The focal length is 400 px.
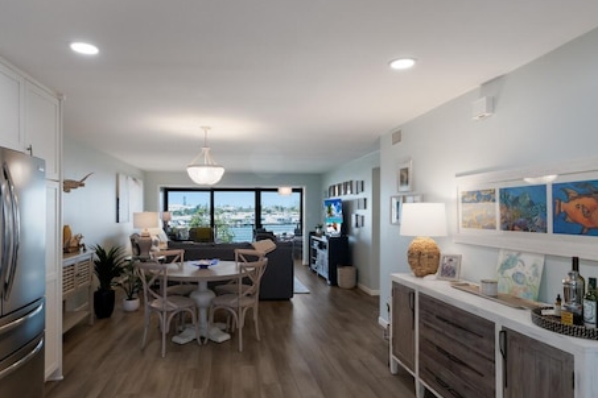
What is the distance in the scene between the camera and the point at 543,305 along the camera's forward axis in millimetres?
2337

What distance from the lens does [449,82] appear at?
3086 millimetres

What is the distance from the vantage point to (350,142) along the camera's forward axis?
5696 millimetres

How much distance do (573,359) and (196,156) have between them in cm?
611

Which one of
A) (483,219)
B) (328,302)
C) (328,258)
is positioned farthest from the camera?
(328,258)

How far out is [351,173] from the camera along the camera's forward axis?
8.01 m

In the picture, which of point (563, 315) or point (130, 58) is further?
point (130, 58)

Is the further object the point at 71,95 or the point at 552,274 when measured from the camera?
the point at 71,95

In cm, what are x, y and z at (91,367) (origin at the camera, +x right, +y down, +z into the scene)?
(-191, 155, 352)

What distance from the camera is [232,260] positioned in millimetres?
5872

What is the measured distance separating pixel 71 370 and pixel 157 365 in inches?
29.0

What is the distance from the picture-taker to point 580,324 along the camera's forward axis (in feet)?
6.22

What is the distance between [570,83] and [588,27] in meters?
0.30

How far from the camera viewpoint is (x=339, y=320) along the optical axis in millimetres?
5209

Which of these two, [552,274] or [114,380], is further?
[114,380]

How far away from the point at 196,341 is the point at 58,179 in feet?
7.27

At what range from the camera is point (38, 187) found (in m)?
2.55

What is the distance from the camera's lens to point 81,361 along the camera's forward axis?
3644 millimetres

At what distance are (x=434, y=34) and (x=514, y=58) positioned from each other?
70cm

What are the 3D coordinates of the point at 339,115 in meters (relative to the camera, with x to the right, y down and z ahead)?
(0.40, -0.83, 4.04)

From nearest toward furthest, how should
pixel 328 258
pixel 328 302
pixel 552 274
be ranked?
pixel 552 274 → pixel 328 302 → pixel 328 258

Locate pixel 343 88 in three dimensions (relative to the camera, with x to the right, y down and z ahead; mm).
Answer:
(350, -864, 3201)

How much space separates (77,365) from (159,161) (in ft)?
15.6
